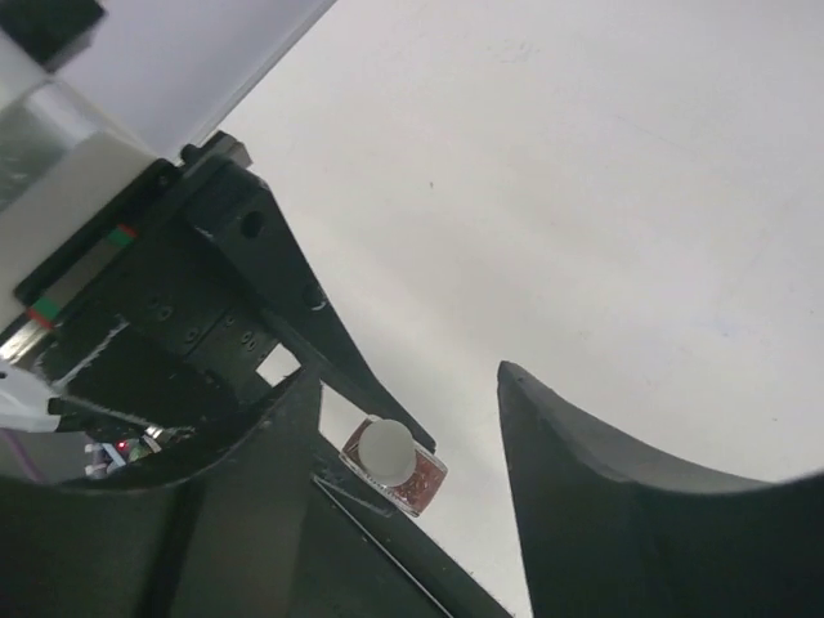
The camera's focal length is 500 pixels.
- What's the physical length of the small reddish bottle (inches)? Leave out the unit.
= 1.4
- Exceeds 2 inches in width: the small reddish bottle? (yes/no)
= No.
